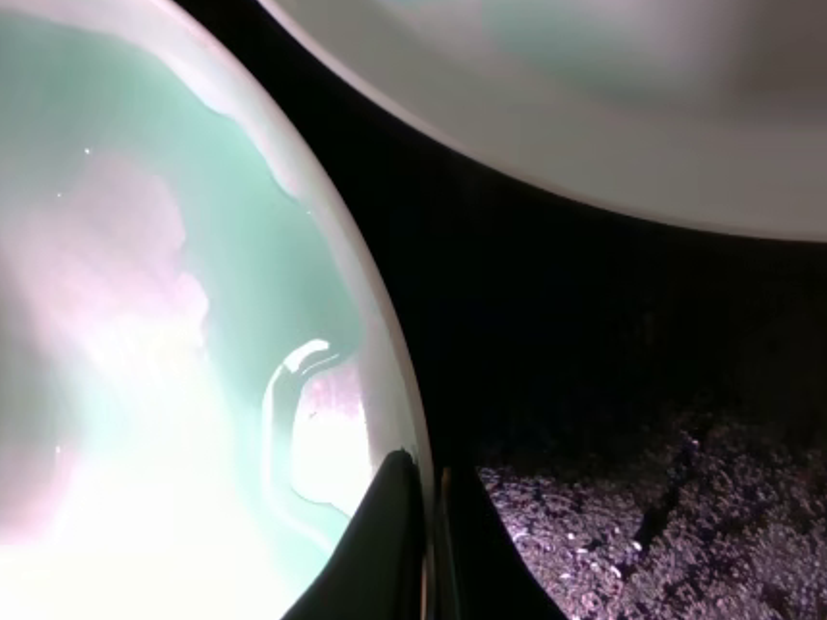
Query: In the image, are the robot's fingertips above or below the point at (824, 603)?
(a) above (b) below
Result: (a)
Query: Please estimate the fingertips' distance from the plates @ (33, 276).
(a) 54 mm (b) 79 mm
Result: (b)
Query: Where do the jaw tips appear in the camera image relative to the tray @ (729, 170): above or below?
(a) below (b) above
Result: (a)
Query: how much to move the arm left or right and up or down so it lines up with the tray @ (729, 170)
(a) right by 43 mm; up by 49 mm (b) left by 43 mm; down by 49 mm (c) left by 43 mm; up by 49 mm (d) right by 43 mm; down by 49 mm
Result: (a)
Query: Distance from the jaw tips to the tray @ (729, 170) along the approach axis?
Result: 11 mm
